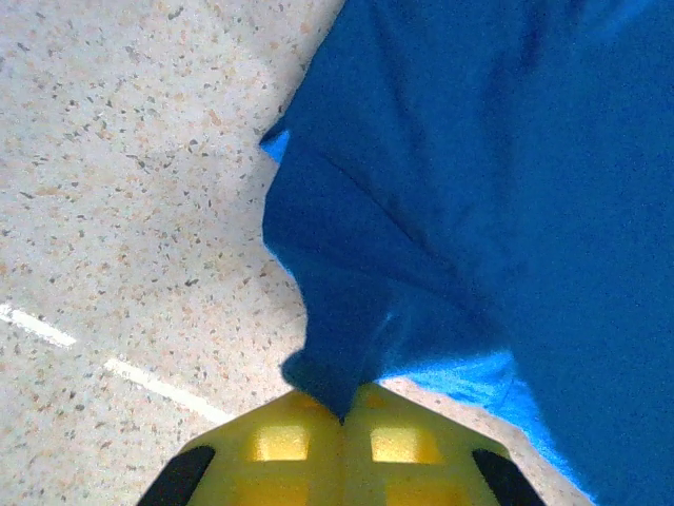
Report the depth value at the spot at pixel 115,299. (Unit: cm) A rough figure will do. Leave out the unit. 19
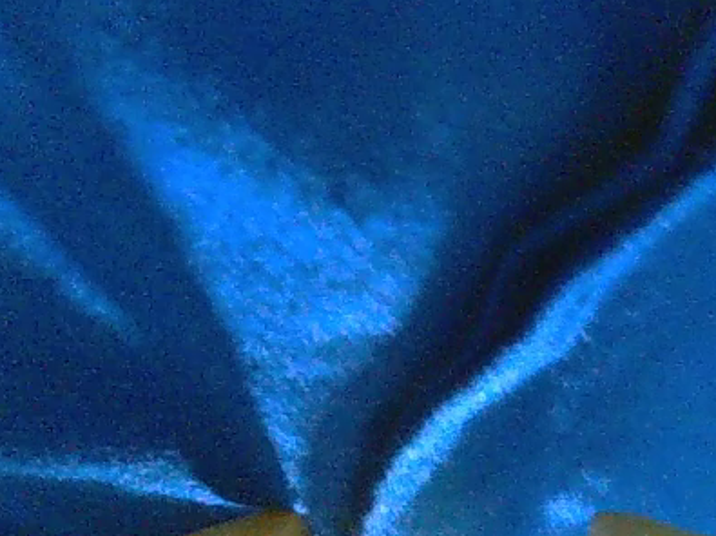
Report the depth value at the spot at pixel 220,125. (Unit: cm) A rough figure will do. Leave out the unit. 7
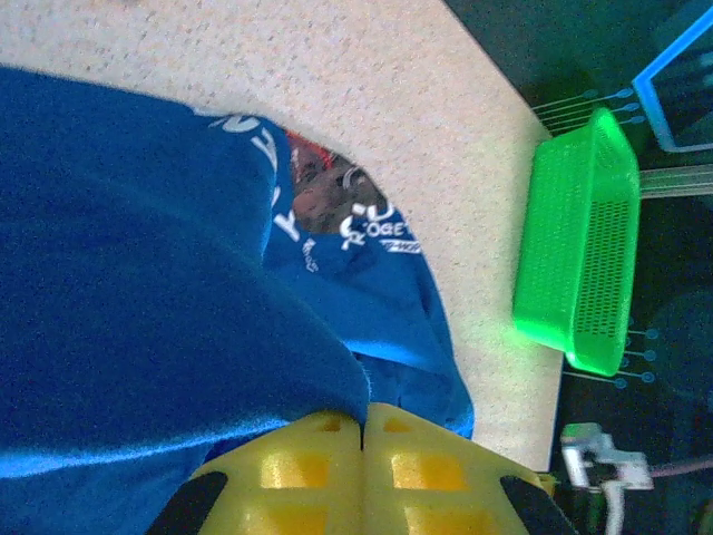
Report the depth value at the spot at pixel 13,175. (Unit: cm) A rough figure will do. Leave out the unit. 20
